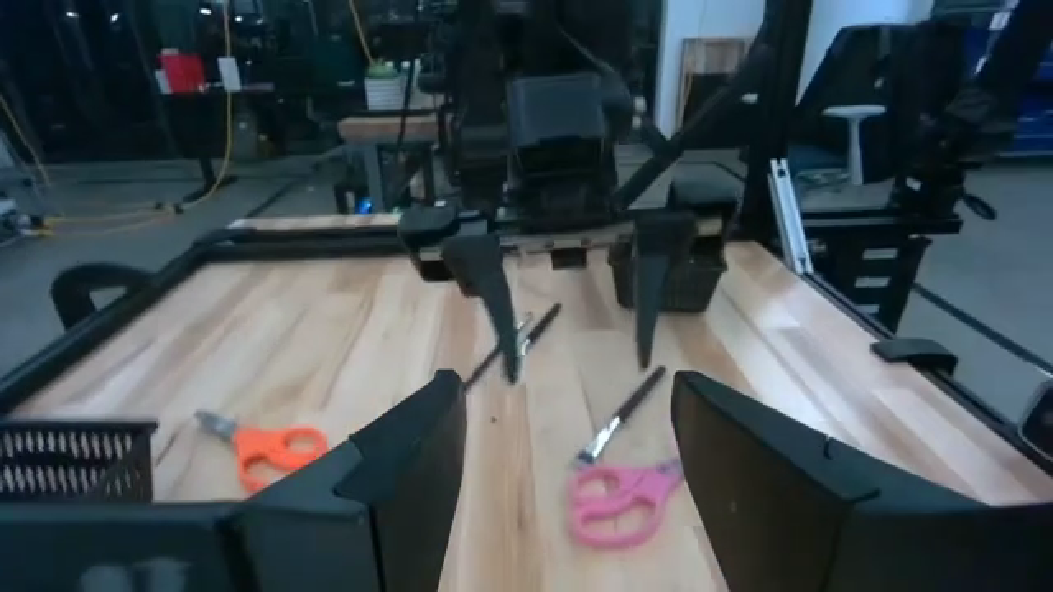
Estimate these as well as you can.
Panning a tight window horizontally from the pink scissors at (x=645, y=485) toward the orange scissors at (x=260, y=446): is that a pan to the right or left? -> left
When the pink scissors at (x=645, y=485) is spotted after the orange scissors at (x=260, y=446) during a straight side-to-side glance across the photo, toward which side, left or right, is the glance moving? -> right
